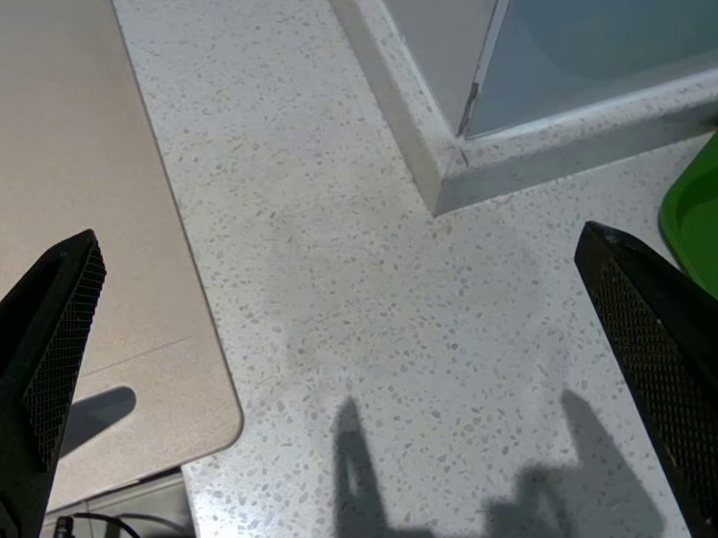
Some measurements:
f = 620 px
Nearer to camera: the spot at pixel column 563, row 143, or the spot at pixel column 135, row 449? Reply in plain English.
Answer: Looks like the spot at pixel column 135, row 449.
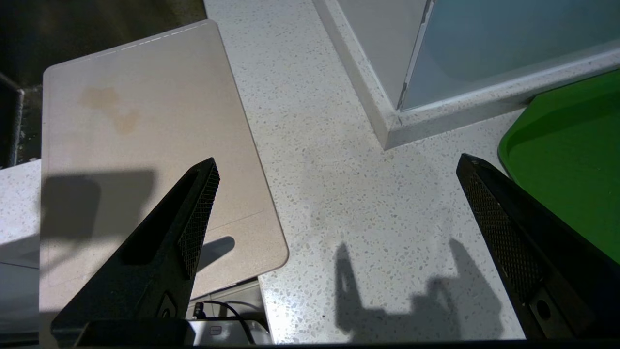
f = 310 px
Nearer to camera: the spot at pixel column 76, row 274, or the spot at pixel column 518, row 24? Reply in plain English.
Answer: Looks like the spot at pixel column 518, row 24.
